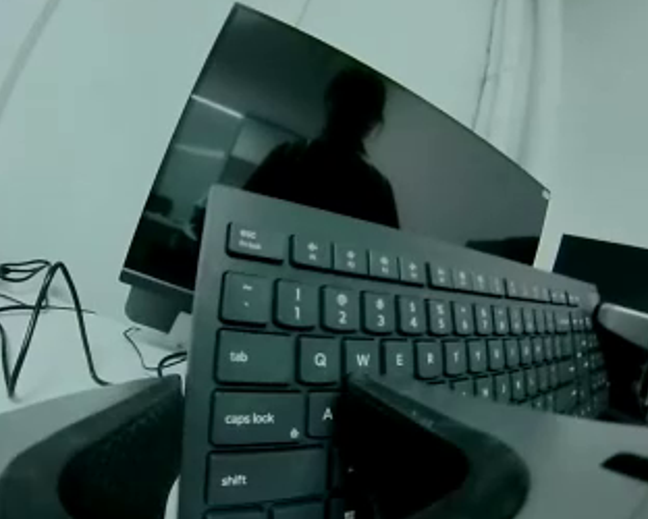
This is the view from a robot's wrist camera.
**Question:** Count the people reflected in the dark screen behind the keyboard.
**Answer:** One person

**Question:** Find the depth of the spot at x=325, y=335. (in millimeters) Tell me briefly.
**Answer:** 103 millimeters, roughly.

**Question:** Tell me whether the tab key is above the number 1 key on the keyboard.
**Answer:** No, the tab key is in the row below the number 1 key.

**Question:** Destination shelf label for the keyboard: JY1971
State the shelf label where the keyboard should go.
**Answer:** The keyboard should go to the shelf labelled JY1971.

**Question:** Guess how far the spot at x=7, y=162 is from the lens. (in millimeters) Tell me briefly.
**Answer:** Around 360 millimeters.

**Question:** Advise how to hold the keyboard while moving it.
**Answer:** Grip its edges firmly, avoid pressing keys.

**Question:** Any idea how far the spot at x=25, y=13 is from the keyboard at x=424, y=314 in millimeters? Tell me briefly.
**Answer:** Best guess: 756 millimeters.

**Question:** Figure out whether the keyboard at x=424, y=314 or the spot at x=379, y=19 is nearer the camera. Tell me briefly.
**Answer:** Going with the keyboard at x=424, y=314.

